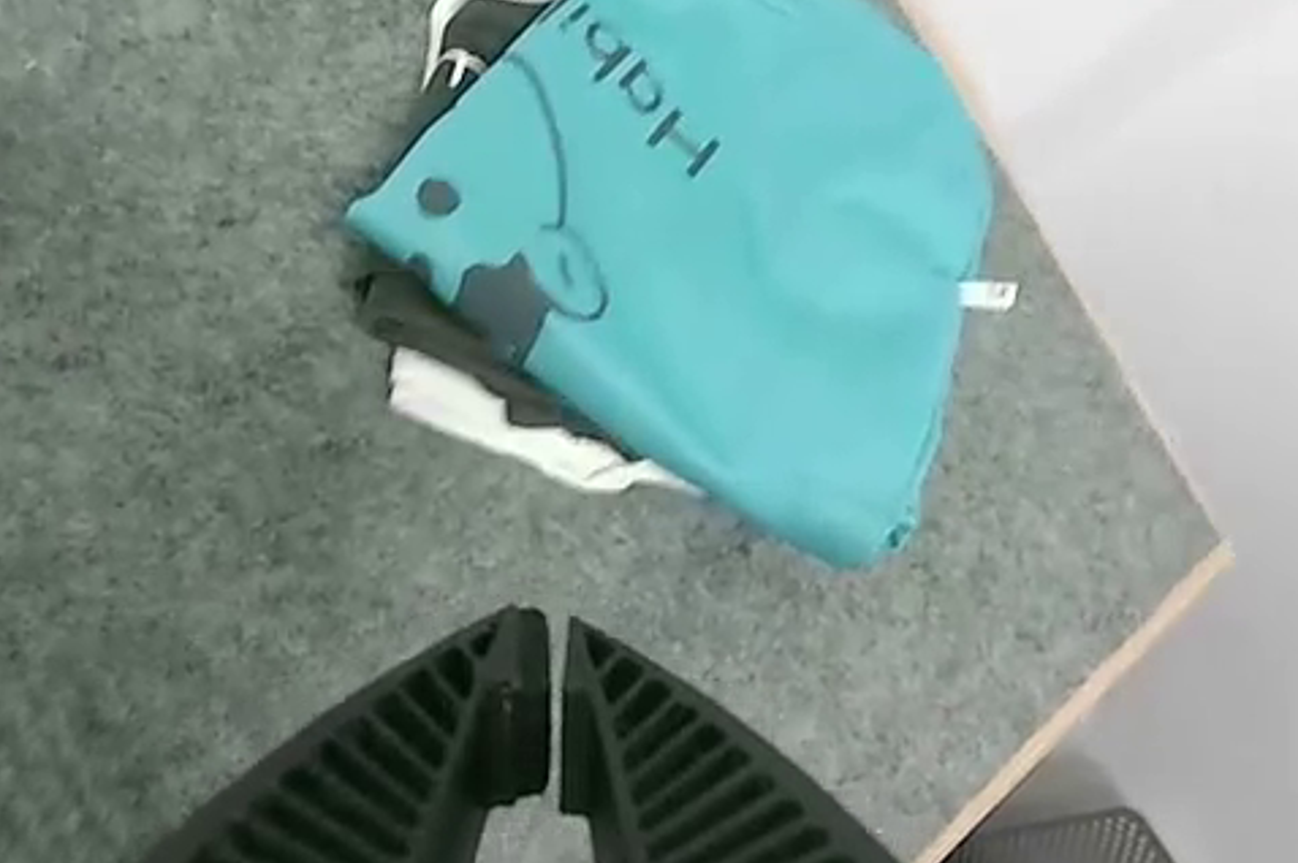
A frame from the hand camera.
Of the grey felt table cover and the small white tag, which is a longer way from the camera? Answer in a sentence.

The small white tag, it's more distant.

What depth does the camera see the folded teal shirt at? Answer in a sentence.

The camera is 12.2 in from the folded teal shirt.

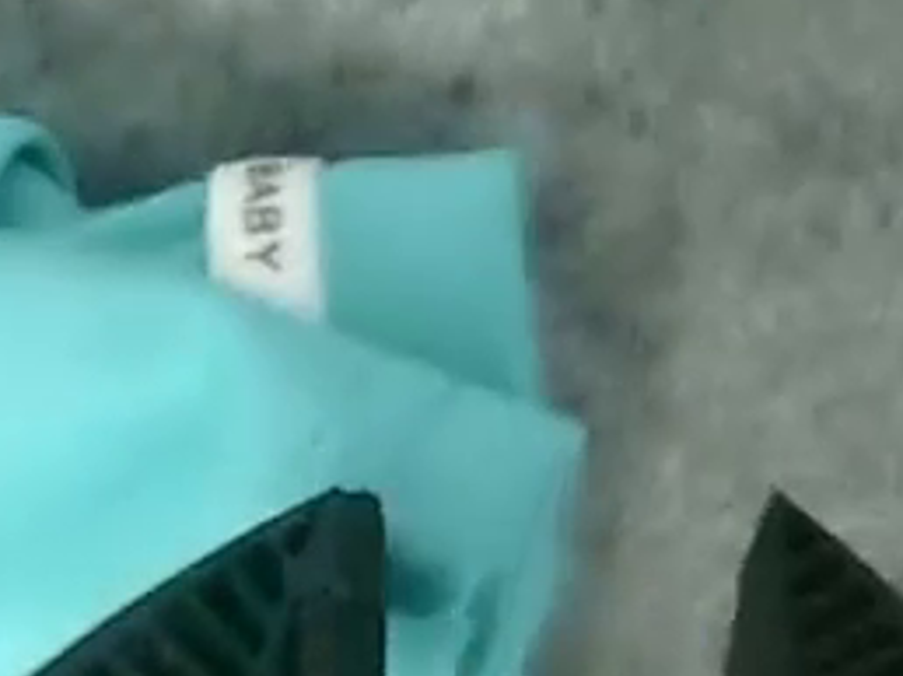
What depth does the camera see the small white tag at? Answer in a sentence.

The camera is 5.6 in from the small white tag.

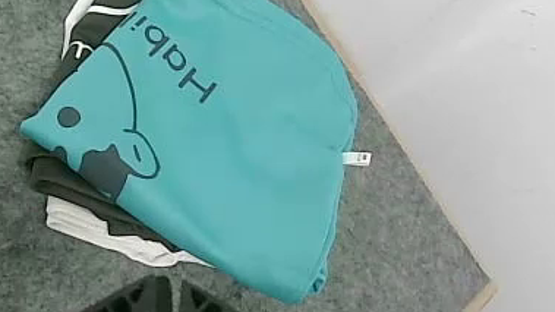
What depth does the camera see the folded teal shirt at? Answer in a sentence.

The camera is 12.8 in from the folded teal shirt.

